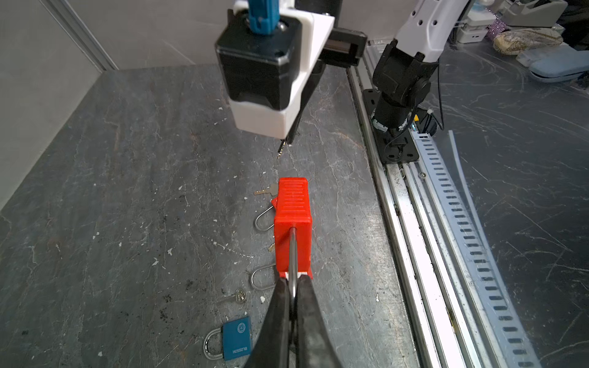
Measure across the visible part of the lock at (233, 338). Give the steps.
Real span ≈ 6.6 cm
Opposite edges: (203, 348), (250, 334)
Apparent span = √((250 − 203)² + (348 − 334)²) = 49 px
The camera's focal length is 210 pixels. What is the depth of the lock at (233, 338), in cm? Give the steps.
Distance = focal length × real span ÷ apparent span = 210 × 6.6 ÷ 49 = 28.3 cm
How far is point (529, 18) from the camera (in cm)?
55.1
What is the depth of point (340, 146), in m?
0.426
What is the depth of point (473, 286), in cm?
28.6
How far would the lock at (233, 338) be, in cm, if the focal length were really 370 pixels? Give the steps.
Distance = focal length × real span ÷ apparent span = 370 × 6.6 ÷ 49 = 49.8 cm
